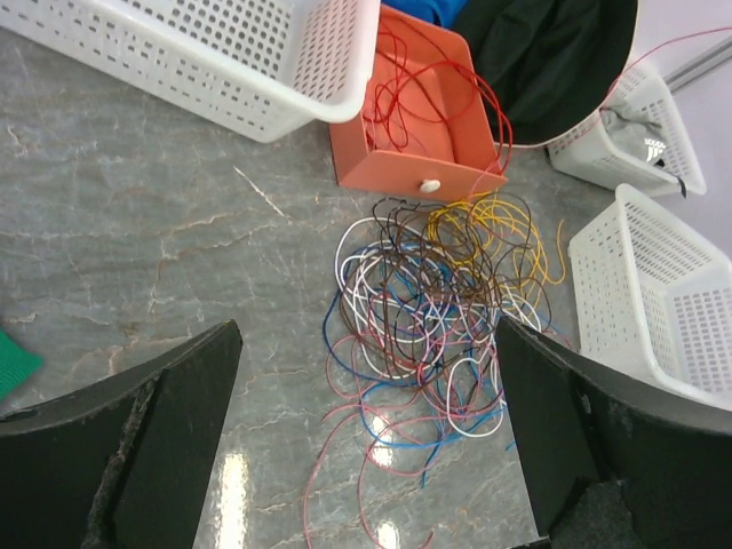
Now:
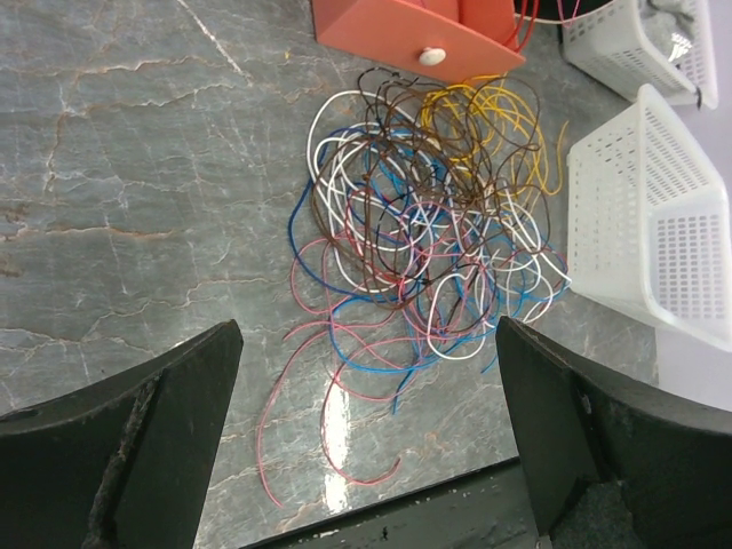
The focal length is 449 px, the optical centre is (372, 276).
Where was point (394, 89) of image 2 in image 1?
[403, 212]
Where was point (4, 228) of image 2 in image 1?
[122, 340]
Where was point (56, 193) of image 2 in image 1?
[156, 314]
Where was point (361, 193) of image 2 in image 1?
[380, 297]
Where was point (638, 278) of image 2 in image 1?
[642, 351]
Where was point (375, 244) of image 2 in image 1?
[394, 337]
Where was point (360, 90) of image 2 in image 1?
[375, 217]
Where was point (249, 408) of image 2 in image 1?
[296, 480]
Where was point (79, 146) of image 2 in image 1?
[172, 280]
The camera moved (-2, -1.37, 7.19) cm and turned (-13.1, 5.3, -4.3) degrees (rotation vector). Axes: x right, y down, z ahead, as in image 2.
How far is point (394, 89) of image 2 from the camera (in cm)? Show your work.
Match in image 1: (403, 212)
Lens distortion: small
Without the rotation = (403, 212) rotated by (13.1, -5.3, 4.3) degrees = (371, 103)
Shift in x = 371 - 394 = -23 px
Pixels from centre = 371 - 372 = -1 px
Depth = (focal length * move right - pixels from centre * move ahead) / shift = (449 * (-2) - (-1) * 7.19) / (-23) = (-898 - (-7.19)) / (-23) = -890.81 / (-23) = 38.7 cm
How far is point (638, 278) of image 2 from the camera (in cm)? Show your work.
Match in image 1: (642, 351)
Lens distortion: small
Without the rotation = (642, 351) rotated by (13.1, -5.3, 4.3) degrees = (582, 264)
Shift in x = 582 - 638 = -56 px
Pixels from centre = 582 - 372 = 210 px
Depth = (focal length * move right - pixels from centre * move ahead) / shift = (449 * (-2) - 210 * 7.19) / (-56) = (-898 - 1509.9) / (-56) = -2407.9 / (-56) = 43.0 cm
